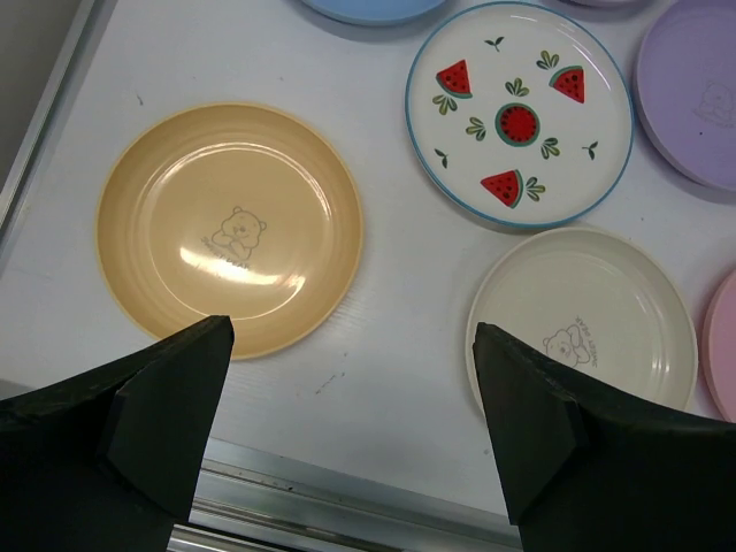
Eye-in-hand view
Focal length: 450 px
### Turning the picture 90 degrees clockwise into portrait, which half would hold the pink plate seen at (719, 344), the bottom or top?
A. top
B. bottom
B

### Which side of the cream plate seen at (576, 292) would you tap to send it away from the middle of the picture, left or right?
A. right
B. left
B

